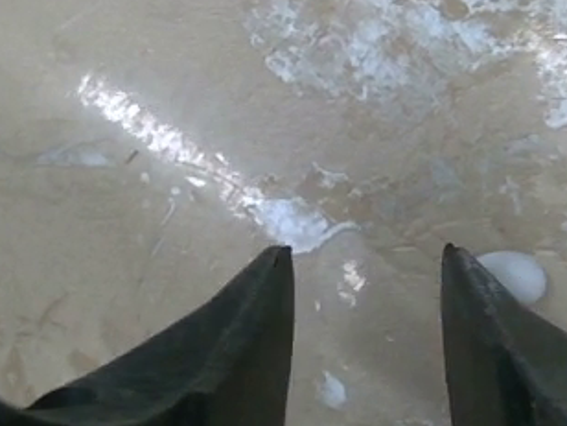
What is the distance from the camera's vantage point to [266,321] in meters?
0.106

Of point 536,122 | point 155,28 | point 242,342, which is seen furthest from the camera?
point 155,28

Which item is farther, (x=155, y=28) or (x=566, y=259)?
(x=155, y=28)

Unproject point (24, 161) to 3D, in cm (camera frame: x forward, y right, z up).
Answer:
(22.6, -7.6, 1.6)

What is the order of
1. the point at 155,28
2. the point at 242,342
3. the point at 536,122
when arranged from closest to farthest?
the point at 242,342
the point at 536,122
the point at 155,28

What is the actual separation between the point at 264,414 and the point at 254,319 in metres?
0.015

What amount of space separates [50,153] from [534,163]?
5.50 inches

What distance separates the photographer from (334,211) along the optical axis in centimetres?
19.9

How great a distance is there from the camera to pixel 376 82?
0.192 meters

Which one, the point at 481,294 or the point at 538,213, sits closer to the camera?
the point at 481,294

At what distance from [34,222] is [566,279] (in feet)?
0.507

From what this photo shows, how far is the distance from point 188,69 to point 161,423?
15.7 cm

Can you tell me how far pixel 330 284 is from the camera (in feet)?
0.662

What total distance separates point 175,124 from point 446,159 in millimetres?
77

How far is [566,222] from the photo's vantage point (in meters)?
0.181

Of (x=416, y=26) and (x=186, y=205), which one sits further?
(x=186, y=205)

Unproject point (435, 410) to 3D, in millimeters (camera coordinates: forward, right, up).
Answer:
(197, 42, -54)

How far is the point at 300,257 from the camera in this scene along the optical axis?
20.3 centimetres

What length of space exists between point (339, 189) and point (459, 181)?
3.3 cm

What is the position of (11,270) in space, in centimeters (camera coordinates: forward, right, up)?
(23.0, -8.1, -1.7)

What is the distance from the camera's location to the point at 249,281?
0.122m

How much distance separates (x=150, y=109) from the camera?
0.212m

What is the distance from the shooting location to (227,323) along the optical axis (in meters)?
0.102
